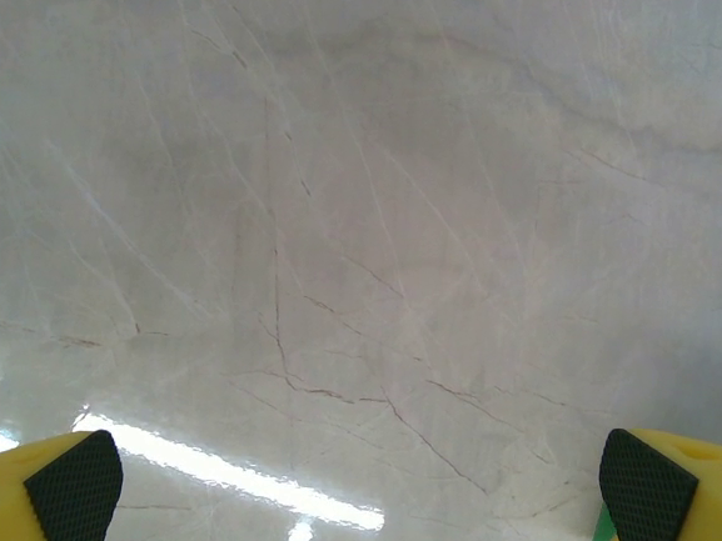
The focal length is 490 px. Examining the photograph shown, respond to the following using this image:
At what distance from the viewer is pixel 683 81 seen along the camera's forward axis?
0.182 meters

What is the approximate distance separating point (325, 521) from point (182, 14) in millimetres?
162

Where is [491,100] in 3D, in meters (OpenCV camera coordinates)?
(0.042, -0.055, 0.159)

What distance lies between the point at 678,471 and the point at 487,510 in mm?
132

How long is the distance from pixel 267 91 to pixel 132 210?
0.049m

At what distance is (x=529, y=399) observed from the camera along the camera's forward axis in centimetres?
18.6

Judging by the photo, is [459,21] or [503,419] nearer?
[459,21]

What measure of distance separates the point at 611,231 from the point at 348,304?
10.5 centimetres

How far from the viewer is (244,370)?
0.149 m

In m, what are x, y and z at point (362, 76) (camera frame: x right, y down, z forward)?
(0.000, -0.057, 0.144)

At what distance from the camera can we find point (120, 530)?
0.475 feet

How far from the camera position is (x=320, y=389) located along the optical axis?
0.517ft

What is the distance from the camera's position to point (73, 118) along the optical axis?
0.123 m

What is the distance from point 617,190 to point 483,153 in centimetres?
5.9

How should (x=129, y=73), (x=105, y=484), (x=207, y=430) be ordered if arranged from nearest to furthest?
(x=105, y=484) → (x=129, y=73) → (x=207, y=430)

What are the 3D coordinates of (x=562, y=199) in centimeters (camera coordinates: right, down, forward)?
(7.1, -2.5, 17.4)

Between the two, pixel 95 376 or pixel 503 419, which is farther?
pixel 503 419

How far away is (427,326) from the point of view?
0.166 meters

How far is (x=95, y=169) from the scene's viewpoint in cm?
12.6

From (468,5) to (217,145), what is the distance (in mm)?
88

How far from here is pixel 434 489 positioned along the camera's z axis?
179 millimetres

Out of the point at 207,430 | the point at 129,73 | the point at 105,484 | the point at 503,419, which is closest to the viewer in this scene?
the point at 105,484

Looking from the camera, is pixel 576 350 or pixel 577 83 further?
pixel 576 350
